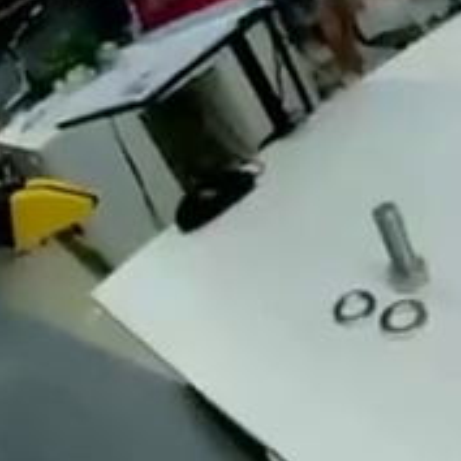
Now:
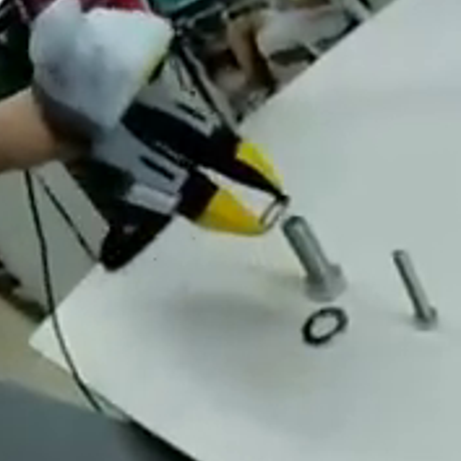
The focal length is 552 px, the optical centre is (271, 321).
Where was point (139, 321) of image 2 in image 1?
[210, 288]
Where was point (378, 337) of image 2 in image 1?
[458, 336]
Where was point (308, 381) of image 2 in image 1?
[380, 370]
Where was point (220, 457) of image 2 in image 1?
[272, 434]
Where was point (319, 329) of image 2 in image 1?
[397, 319]
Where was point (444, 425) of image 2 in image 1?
out of view
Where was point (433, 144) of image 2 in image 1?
out of view
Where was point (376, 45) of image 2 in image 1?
out of view
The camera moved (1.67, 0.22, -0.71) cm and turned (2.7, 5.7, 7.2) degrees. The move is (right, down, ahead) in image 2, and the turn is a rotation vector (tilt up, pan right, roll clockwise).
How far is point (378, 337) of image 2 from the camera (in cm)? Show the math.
Same point in image 1: (458, 336)
Lens distortion: too large to triangulate
Depth: about 37.2 cm
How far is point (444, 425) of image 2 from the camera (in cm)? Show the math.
Same point in image 1: out of view, so can't triangulate
Depth: about 29.8 cm
